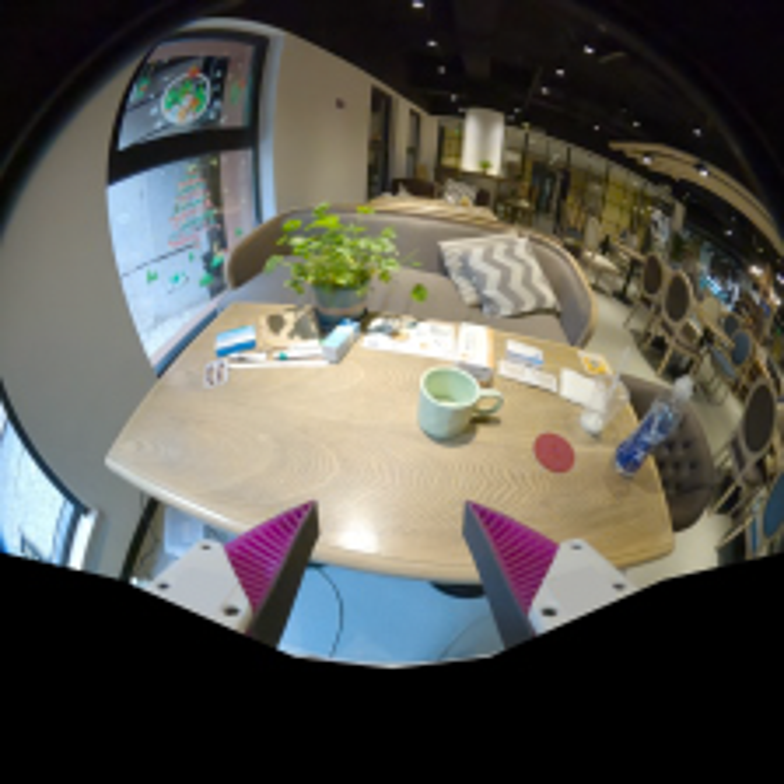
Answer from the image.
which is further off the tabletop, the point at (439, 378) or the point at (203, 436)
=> point at (439, 378)
